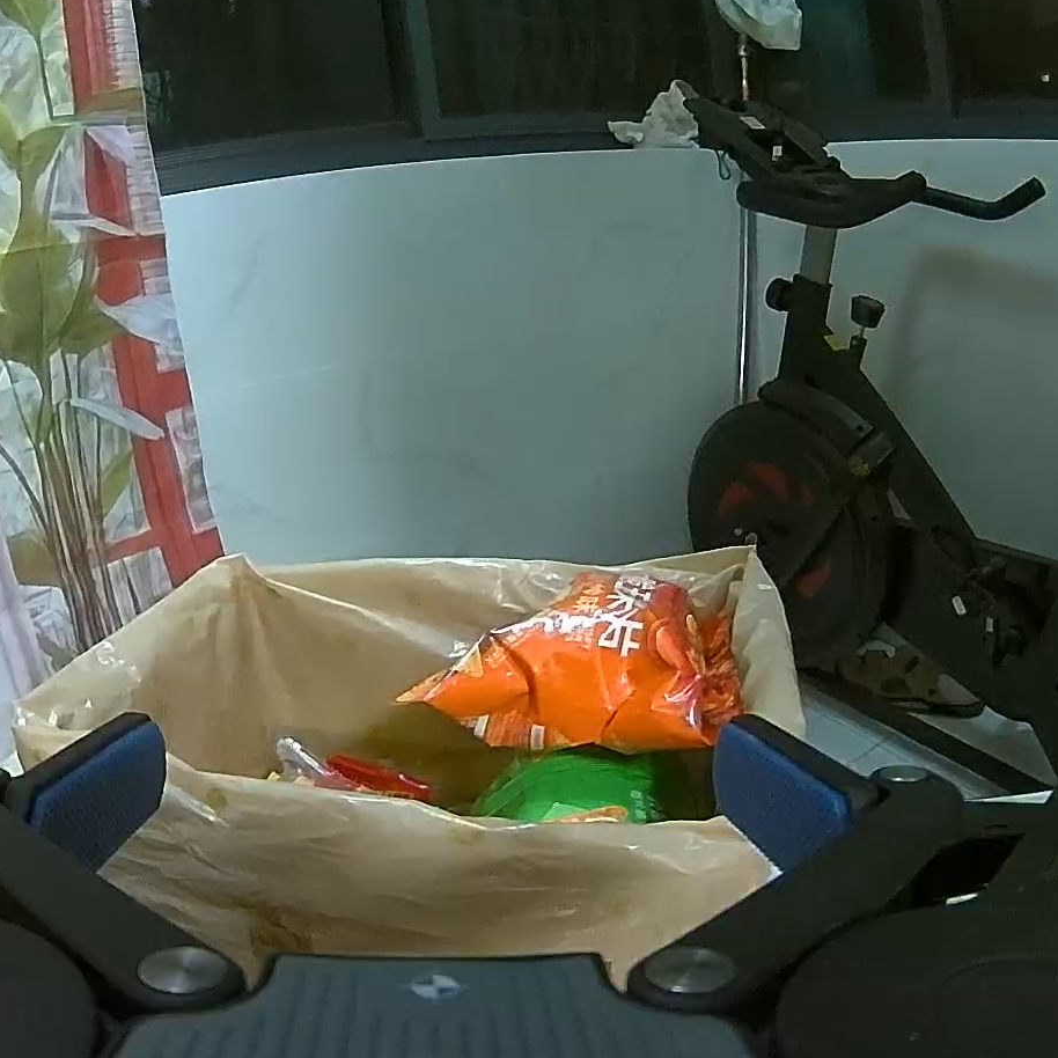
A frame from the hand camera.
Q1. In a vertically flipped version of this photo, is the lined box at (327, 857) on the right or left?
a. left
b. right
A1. a. left

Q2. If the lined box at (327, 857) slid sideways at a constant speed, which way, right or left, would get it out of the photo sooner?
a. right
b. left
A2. b. left

